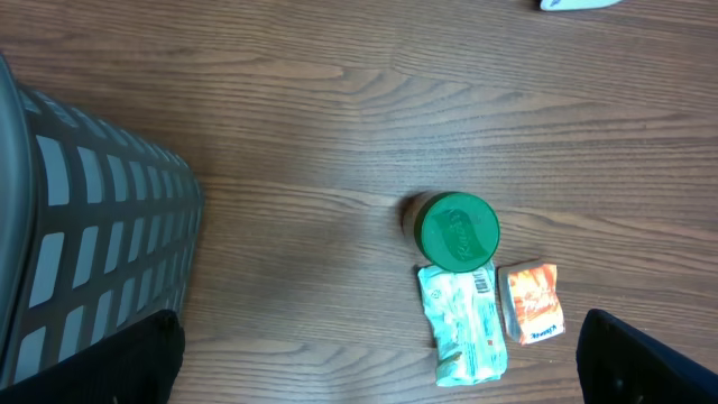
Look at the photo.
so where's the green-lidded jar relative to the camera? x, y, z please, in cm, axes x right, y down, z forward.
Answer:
(7.4, 2.1, 29.4)
